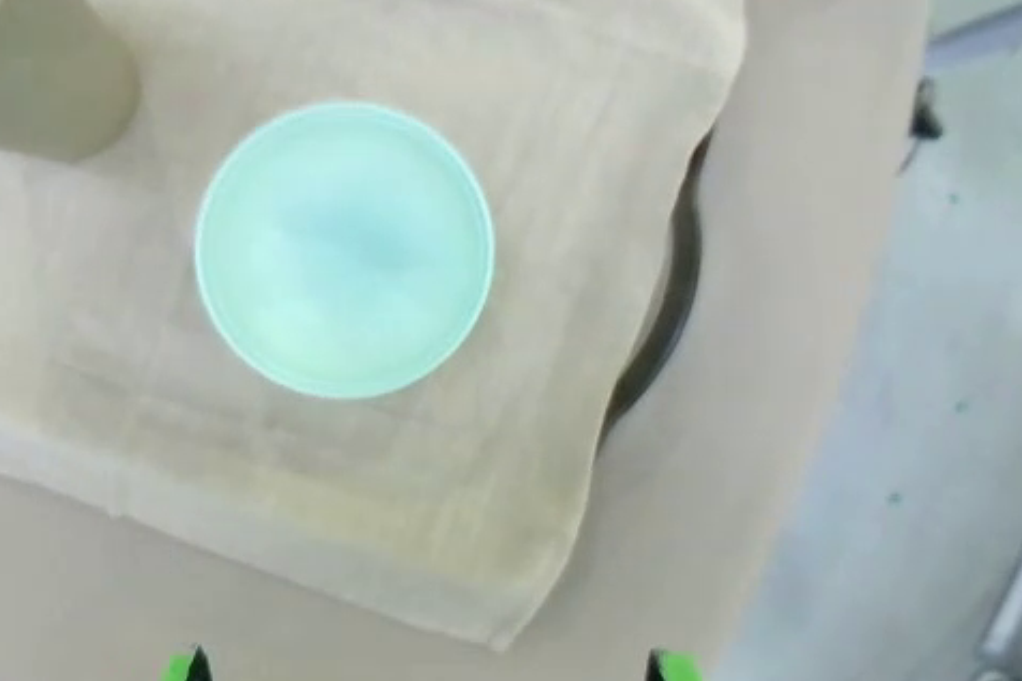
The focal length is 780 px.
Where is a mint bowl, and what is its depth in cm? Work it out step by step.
Position in the image: (346, 248)
Edges: (194, 250), (492, 250)
Size in pixels = 492 - 194 = 298 px
True size ≈ 11.3 cm
Distance from the camera = focal length * true size / size in pixels = 780 * 11.3 / 298 = 29.6 cm
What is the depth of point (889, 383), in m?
1.251
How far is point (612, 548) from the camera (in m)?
0.374
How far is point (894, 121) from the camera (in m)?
0.335
